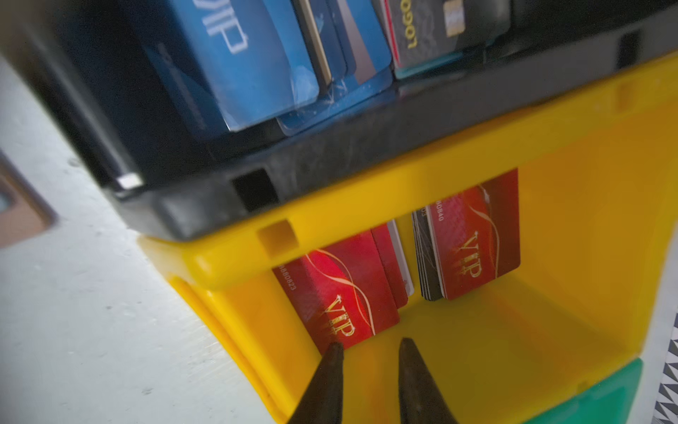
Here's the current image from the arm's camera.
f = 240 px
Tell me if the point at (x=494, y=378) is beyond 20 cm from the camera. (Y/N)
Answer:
N.
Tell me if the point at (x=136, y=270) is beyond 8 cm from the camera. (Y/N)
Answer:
Y.
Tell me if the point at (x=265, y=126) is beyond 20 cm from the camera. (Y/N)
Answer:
N.
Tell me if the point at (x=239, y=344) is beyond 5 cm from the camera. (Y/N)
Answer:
Y.
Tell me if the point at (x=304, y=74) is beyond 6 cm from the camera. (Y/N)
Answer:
Y.
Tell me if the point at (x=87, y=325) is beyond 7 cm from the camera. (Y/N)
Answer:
Y.
